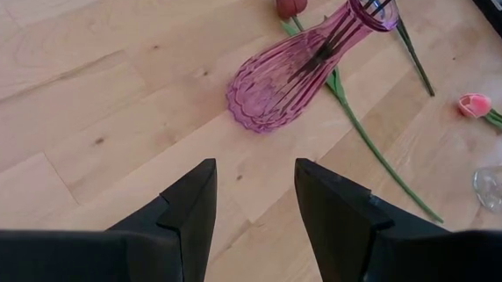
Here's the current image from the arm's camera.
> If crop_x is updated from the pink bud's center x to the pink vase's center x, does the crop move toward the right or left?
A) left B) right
A
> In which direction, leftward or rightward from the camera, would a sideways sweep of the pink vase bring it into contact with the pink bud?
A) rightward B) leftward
A
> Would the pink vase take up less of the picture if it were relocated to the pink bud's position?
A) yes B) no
A
